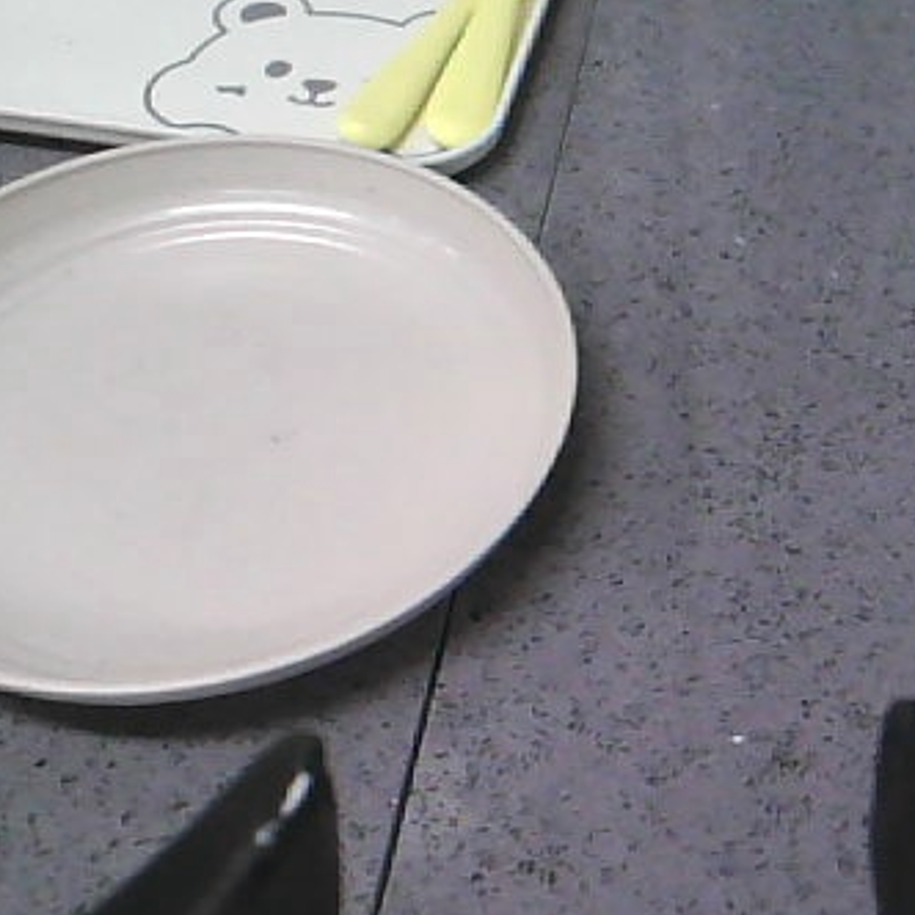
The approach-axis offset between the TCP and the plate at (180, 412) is 0.260 m.
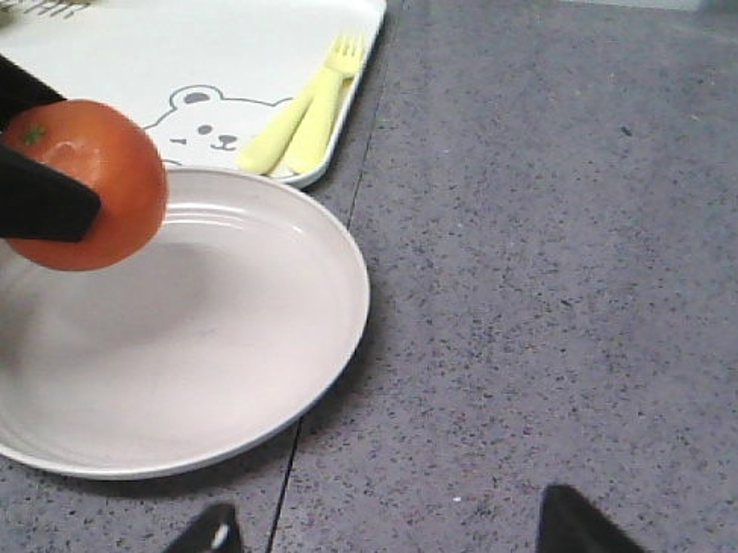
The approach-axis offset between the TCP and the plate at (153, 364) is 0.232 m.
